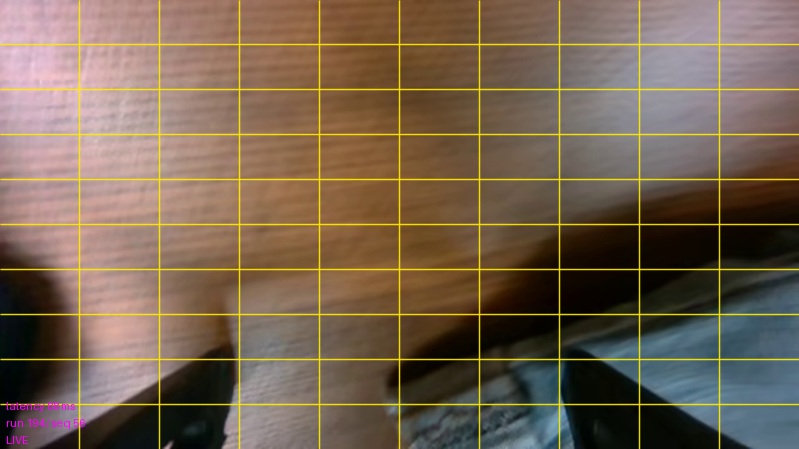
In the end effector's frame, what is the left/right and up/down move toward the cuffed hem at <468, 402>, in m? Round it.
right 0.02 m; down 0.02 m

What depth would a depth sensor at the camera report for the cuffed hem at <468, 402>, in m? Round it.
0.11 m

